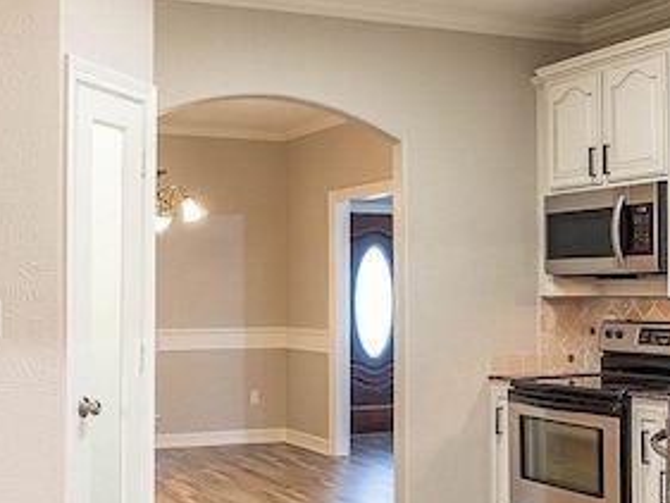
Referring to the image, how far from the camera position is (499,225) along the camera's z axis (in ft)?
16.9

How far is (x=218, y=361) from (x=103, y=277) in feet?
16.4

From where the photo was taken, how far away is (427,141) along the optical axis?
4999mm

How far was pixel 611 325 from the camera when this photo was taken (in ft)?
15.9

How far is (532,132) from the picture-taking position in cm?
524

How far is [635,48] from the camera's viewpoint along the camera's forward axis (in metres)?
4.55

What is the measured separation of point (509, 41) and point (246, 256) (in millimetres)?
3974

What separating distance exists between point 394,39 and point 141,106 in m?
1.61

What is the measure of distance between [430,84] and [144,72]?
1.72 metres

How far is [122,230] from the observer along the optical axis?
3625 mm

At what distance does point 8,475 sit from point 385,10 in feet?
9.05

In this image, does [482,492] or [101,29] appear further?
[482,492]

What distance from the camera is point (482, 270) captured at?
16.8 ft

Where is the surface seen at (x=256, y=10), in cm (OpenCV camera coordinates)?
(-35, -105, 452)

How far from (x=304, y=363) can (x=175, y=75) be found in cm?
455

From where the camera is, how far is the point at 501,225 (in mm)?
5167

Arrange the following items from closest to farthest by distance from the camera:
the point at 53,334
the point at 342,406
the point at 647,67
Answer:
1. the point at 53,334
2. the point at 647,67
3. the point at 342,406

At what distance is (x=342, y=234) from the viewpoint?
8.21 metres

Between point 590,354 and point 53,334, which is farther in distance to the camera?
point 590,354

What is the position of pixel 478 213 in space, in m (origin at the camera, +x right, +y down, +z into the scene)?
(0.69, -0.18, 5.11)

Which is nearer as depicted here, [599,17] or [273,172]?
[599,17]

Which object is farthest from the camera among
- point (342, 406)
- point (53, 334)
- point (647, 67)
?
point (342, 406)

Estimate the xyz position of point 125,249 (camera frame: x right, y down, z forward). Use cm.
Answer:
(-75, -1, 363)
